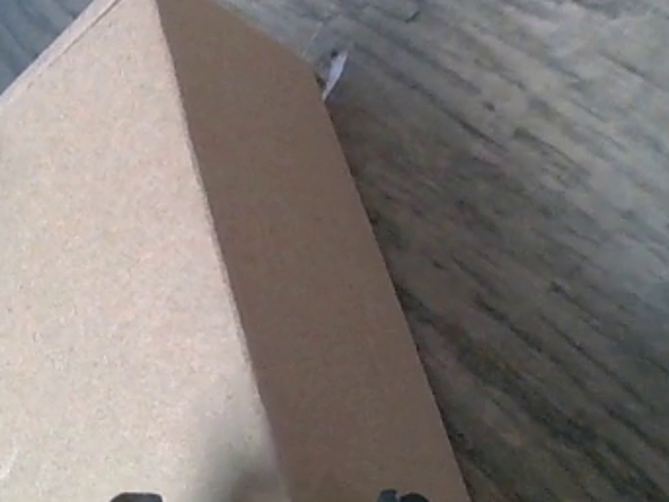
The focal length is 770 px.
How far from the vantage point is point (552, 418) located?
127 millimetres

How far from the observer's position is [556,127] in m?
0.134

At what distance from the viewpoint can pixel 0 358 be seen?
0.129 meters

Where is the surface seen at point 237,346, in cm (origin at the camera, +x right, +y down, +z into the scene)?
(-1.3, 1.2, 9.8)

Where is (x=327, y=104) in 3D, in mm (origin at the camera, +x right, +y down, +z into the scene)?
(-2, -31, 162)

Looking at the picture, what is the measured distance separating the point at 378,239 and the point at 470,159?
23 mm

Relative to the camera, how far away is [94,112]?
0.401 ft

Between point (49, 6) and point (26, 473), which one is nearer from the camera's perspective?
point (26, 473)

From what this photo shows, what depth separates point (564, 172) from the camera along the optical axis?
13.2cm

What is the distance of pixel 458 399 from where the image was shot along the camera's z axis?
13.7cm

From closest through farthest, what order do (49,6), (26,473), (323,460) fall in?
(323,460) < (26,473) < (49,6)

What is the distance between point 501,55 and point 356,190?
37mm

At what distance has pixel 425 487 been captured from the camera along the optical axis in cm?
12.0

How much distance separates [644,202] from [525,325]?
27mm

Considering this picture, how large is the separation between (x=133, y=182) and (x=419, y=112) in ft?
0.199

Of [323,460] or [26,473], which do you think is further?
[26,473]

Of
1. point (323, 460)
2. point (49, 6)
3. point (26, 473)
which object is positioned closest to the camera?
point (323, 460)

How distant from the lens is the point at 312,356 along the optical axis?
110 millimetres

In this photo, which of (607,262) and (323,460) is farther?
(607,262)

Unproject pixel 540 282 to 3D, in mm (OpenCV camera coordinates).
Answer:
(34, 5, 131)

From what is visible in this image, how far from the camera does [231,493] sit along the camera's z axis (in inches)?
3.76
